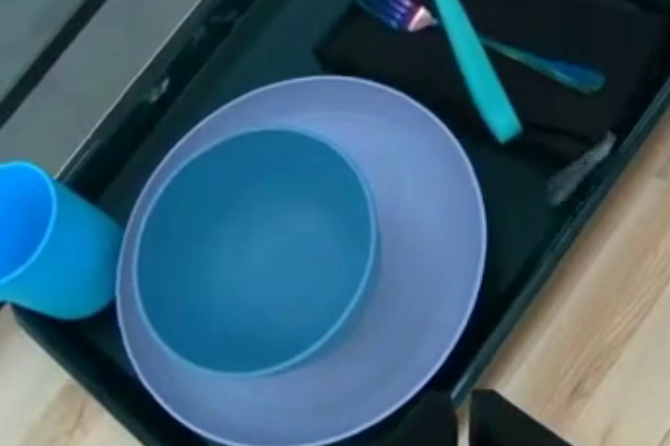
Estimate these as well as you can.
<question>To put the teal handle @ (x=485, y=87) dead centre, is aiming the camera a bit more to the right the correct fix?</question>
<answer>yes</answer>
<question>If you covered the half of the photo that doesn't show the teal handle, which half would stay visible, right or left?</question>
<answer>right</answer>
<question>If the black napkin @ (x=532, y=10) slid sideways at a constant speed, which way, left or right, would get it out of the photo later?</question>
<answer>left</answer>
